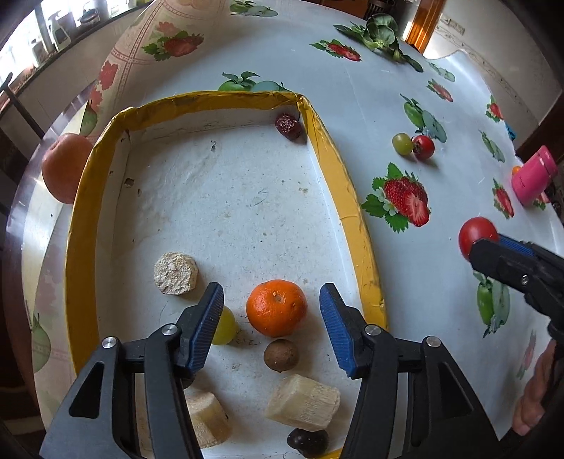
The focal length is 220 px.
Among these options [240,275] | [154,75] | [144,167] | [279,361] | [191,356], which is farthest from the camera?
[154,75]

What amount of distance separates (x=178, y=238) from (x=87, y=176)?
0.304ft

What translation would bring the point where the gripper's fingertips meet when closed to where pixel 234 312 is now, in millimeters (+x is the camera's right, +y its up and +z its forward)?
(-24, -19, 6)

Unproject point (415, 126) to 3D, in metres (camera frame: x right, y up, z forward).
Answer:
(0.201, 0.146, 0.228)

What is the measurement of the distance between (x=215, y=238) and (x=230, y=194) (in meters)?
0.038

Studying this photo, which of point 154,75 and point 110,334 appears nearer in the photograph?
point 110,334

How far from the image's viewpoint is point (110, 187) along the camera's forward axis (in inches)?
5.83

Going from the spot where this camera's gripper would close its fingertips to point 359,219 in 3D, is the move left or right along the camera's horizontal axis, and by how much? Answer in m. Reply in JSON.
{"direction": "right", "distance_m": 0.054}

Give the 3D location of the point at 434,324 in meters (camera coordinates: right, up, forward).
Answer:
(0.141, -0.080, 0.136)

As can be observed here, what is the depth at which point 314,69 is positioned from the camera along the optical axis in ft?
0.743

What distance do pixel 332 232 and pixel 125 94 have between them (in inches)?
11.90

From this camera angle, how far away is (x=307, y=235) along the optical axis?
0.523 ft

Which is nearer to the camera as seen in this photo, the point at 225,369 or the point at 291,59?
the point at 225,369

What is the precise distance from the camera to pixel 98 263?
0.125 meters

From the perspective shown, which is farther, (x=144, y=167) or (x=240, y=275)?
(x=144, y=167)

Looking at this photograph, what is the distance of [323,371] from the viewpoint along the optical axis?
0.401ft

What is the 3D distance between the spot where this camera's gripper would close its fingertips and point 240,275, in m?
0.027

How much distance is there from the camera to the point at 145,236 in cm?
15.1

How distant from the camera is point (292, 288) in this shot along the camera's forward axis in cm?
12.1

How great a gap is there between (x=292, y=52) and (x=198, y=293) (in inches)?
12.49

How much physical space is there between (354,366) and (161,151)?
0.216 metres

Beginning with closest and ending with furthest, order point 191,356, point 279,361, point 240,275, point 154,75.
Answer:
1. point 191,356
2. point 279,361
3. point 240,275
4. point 154,75

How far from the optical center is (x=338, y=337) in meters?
0.083

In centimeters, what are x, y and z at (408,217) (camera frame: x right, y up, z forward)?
(13.0, 1.3, 17.7)

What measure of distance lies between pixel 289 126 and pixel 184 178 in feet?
0.342

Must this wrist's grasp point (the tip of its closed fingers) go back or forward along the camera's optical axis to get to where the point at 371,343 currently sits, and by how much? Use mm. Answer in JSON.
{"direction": "back", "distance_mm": 62}

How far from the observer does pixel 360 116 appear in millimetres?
218
